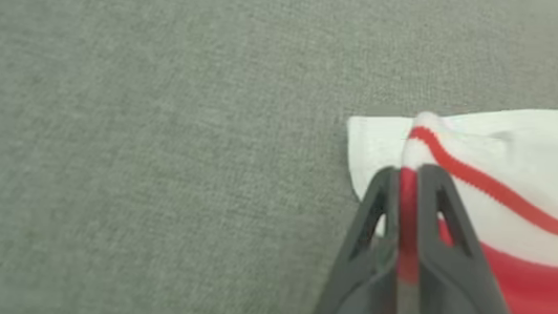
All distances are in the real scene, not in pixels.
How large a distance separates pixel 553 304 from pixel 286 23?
14.7 centimetres

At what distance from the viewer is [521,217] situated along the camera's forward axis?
17.3 centimetres

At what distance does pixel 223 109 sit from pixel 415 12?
0.12 metres

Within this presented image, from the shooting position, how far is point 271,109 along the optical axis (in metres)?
0.18

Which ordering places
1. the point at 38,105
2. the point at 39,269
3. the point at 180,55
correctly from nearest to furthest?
the point at 39,269, the point at 38,105, the point at 180,55

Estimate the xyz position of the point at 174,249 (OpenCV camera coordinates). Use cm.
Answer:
(-2.7, 2.5, 14.8)

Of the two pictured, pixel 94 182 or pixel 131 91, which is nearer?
pixel 94 182

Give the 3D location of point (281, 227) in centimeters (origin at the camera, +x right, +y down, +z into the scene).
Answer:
(0.2, 2.1, 15.7)

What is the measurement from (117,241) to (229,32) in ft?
0.30

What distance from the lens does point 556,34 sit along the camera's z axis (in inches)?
10.78

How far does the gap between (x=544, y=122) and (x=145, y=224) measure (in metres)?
0.17

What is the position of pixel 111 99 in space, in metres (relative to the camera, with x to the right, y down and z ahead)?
(-0.049, -0.018, 0.172)

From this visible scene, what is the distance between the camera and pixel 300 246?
0.15 metres

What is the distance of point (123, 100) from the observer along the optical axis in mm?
173

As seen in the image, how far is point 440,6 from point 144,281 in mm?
196

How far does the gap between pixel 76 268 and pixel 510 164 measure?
0.15m

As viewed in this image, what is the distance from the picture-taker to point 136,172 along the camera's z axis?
159mm

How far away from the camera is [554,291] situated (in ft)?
0.51

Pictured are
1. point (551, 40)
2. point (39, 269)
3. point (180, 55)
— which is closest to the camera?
point (39, 269)

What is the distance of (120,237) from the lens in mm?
147

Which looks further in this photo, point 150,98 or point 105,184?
point 150,98

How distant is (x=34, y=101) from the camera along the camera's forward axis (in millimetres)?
166

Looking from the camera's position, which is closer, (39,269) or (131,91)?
(39,269)
